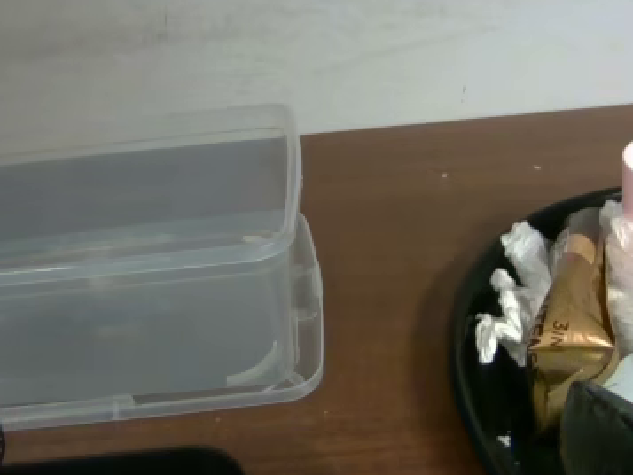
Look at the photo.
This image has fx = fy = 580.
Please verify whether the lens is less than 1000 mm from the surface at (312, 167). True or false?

True.

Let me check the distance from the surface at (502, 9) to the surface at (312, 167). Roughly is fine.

About 238 mm.

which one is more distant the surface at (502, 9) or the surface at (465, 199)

The surface at (502, 9).

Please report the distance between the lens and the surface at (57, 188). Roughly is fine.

About 440 mm.

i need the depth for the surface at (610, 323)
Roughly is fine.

About 297 mm.

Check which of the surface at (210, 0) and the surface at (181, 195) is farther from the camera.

The surface at (210, 0).

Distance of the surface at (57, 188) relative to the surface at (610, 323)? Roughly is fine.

About 387 mm.

